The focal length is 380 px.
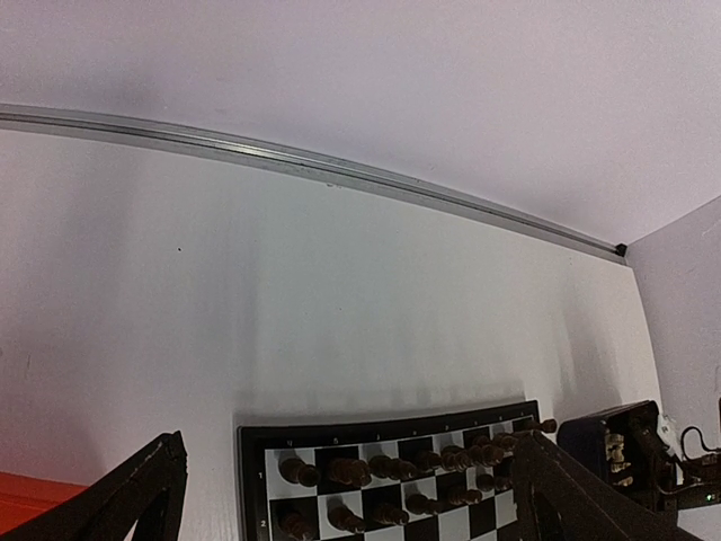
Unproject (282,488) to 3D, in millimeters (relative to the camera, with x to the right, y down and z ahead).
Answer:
(-42, 138, 206)

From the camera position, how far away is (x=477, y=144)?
36.5cm

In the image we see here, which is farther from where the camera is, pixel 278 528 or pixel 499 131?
pixel 499 131

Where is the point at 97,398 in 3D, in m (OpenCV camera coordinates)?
(-0.155, 0.082, 0.190)

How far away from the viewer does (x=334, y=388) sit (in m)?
0.265

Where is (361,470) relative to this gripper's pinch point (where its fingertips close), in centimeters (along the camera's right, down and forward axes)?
(0.6, 6.5, 10.4)

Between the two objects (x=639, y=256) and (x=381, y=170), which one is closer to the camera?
(x=381, y=170)

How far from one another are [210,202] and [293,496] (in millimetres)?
216

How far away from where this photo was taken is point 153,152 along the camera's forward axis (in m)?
0.270

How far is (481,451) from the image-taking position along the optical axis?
0.757ft

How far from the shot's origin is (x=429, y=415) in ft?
0.954

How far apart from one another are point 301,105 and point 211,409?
24.6cm

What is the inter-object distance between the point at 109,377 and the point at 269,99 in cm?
24.2

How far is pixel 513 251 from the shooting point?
425mm

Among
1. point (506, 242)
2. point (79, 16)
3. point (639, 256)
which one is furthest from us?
point (639, 256)

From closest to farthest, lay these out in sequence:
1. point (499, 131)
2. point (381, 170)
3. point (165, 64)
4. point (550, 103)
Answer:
point (165, 64) < point (550, 103) < point (499, 131) < point (381, 170)

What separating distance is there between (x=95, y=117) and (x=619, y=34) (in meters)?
0.449

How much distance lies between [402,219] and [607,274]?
422 millimetres

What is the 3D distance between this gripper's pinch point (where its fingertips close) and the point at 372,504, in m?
0.173

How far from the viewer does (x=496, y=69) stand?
0.893 feet

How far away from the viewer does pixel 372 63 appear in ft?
0.878

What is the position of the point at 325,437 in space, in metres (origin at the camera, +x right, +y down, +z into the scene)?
(-0.017, 0.113, 0.232)

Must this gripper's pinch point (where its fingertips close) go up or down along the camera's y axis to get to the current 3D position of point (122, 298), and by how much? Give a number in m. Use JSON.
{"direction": "up", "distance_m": 0.030}

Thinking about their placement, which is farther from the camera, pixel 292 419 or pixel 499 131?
pixel 499 131

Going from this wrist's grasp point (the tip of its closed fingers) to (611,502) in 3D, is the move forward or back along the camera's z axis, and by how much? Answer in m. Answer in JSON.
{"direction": "back", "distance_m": 0.039}

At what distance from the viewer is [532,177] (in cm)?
42.1

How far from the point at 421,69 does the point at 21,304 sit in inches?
13.26
